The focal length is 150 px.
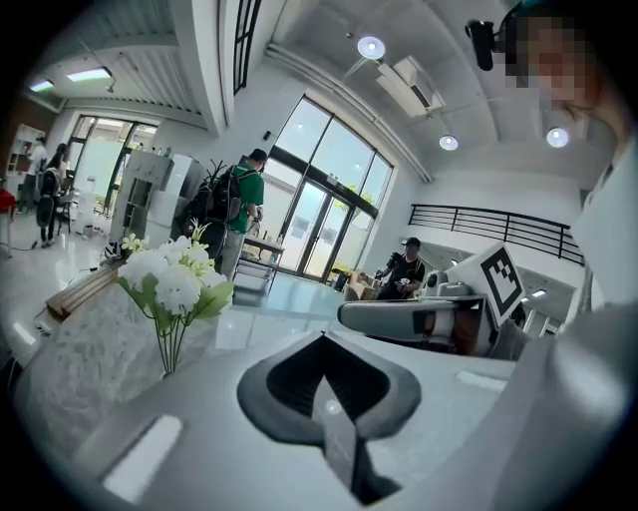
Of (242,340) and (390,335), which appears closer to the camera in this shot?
(390,335)

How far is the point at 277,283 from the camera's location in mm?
2981

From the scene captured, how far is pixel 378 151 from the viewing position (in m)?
3.93

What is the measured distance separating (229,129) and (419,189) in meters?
5.88

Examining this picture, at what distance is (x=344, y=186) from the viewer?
380.5cm

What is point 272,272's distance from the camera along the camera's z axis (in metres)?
2.79

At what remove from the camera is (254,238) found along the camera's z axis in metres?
2.38

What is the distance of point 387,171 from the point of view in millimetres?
4342

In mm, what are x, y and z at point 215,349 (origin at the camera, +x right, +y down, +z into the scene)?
(-277, 243, 314)

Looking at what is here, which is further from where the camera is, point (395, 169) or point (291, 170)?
point (395, 169)

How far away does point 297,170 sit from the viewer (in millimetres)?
3219

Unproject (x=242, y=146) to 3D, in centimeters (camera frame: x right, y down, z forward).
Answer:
(-154.0, -221.0, 238.2)

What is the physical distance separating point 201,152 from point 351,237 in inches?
162.19

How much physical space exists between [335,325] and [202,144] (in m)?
3.65

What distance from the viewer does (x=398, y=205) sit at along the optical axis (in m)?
4.45

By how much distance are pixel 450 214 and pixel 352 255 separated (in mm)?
3262

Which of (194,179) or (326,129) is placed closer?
(194,179)
